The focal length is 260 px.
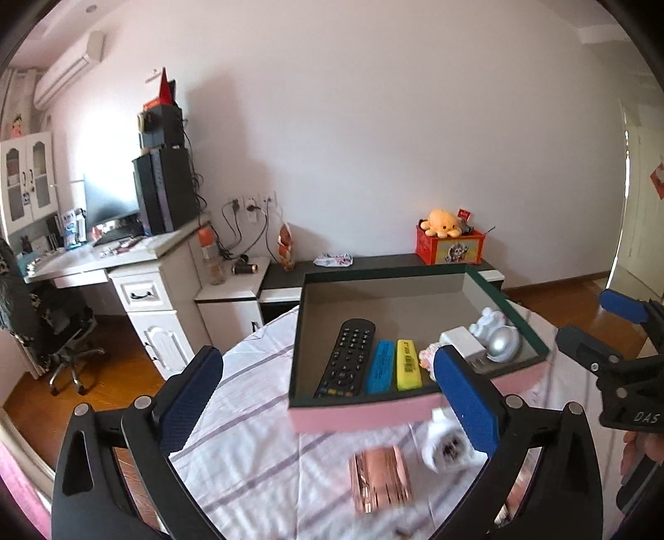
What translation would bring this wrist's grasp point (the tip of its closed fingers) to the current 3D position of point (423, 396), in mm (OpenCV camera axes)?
(84, 70, 59)

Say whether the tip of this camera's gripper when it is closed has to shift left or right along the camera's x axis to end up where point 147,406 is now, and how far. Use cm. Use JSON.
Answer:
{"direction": "left", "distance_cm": 5.7}

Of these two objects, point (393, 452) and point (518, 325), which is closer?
point (393, 452)

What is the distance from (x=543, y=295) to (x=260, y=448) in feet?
7.14

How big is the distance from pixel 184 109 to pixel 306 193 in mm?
832

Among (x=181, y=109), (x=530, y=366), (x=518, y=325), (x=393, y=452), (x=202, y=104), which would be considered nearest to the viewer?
(x=393, y=452)

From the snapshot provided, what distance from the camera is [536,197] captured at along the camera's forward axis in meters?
1.23

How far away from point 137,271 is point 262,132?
2.758ft

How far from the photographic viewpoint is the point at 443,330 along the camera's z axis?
0.33 m

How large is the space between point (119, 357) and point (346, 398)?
1.74 metres

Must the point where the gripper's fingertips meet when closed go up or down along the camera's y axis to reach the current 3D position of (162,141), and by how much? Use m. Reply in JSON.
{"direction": "up", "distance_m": 0.595}

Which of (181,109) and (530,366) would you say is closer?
(530,366)

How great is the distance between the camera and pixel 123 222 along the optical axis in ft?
3.67

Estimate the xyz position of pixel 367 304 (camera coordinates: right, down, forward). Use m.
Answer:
(0.064, 0.048, 0.397)

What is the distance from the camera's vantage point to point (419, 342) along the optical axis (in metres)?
0.31

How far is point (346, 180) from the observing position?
1198 millimetres

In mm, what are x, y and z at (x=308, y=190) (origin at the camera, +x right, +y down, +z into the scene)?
(-88, -408, 1211)

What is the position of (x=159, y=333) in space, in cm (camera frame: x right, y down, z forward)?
(-71.1, 25.6, 90.6)

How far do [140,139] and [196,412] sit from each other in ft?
3.98

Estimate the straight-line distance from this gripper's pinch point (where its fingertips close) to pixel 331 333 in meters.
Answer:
0.22

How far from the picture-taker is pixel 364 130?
1094 mm

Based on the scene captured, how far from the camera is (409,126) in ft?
3.56

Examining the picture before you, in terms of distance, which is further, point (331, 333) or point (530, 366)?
point (331, 333)

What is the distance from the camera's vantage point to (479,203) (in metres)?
1.25

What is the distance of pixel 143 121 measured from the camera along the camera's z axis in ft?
2.40

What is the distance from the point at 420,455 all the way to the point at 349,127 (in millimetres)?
1257

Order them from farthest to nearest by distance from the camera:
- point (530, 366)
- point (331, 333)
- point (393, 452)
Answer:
point (331, 333) > point (530, 366) > point (393, 452)
